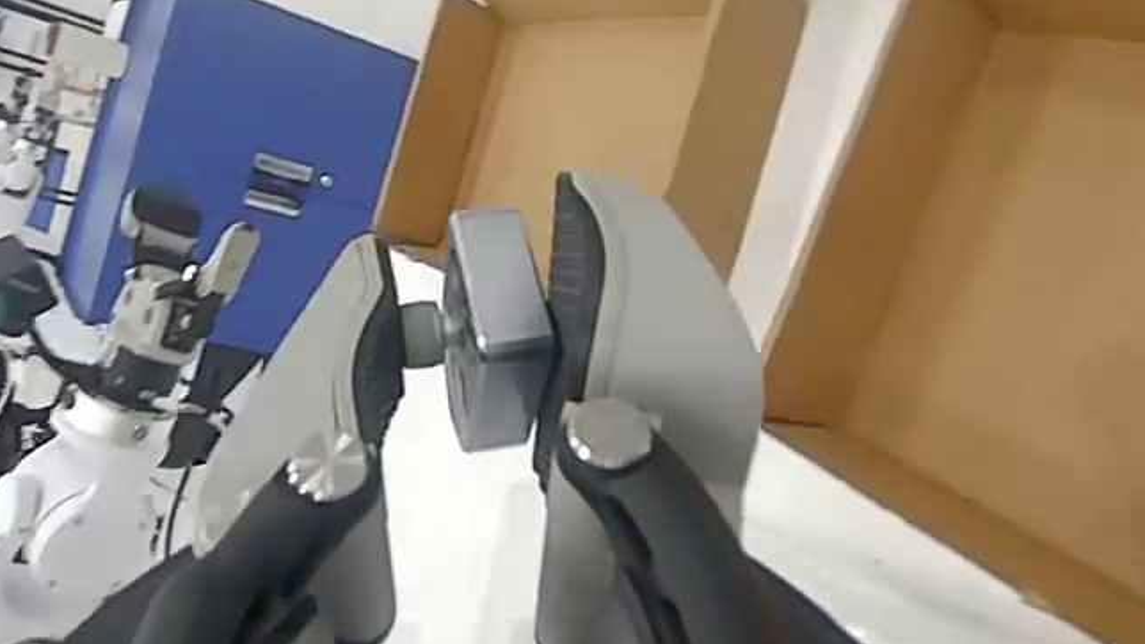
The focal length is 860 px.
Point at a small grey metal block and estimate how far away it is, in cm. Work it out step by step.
Pixel: (498, 333)
Opposite edges: (487, 209), (508, 446)
Size in the image = √((508 - 487)² + (446 - 209)²) = 238 px
Physical size ≈ 3.5 cm
Depth = focal length · physical size / size in the image = 860 · 3.5 / 238 = 12.6 cm
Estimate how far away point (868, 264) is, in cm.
38.3
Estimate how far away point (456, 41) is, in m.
0.720
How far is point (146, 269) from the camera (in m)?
0.616
